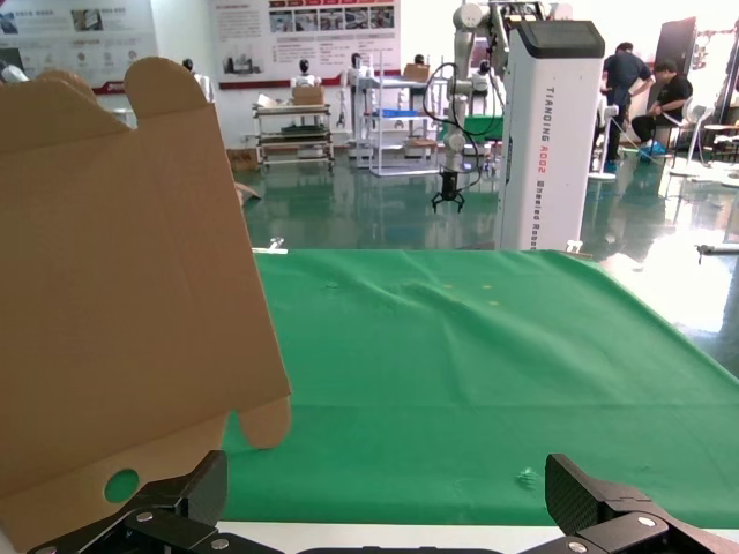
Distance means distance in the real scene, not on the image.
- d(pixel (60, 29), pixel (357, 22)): 9.3 feet
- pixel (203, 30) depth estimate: 14.3 feet
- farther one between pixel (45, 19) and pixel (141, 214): pixel (45, 19)
